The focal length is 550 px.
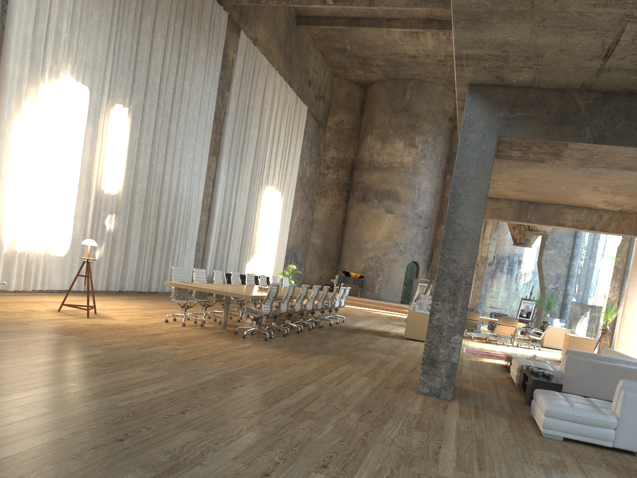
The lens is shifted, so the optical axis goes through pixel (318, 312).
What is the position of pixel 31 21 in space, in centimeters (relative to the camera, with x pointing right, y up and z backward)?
(-522, 529, -993)

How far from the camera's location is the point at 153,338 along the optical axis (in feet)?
26.1

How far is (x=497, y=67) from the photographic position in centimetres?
603

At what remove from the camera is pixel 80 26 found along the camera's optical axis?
1111 centimetres

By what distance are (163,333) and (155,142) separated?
295 inches

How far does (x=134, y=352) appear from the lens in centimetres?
675

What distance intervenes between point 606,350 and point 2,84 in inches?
478

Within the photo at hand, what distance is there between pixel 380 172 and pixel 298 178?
4.66 m

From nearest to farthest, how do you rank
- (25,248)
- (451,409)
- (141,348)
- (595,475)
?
(595,475) → (451,409) → (141,348) → (25,248)

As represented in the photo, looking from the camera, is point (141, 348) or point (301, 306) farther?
point (301, 306)

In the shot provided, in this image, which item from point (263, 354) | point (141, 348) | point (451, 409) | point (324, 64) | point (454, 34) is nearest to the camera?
point (454, 34)

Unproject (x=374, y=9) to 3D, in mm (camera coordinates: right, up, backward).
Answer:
(2160, 11630, -20972)

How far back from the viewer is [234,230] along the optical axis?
19783 mm

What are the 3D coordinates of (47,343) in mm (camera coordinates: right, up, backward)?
(-3210, -366, -6477)

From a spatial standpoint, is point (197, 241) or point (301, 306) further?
point (197, 241)

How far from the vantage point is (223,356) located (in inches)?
291

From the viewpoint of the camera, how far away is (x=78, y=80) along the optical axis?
1132 cm

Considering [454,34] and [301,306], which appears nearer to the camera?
[454,34]

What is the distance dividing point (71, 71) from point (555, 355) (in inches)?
548

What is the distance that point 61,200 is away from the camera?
11.4m

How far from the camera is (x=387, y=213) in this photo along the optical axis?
28.0 m

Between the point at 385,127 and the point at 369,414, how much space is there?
25.0 metres

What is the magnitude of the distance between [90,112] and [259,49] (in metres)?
9.71
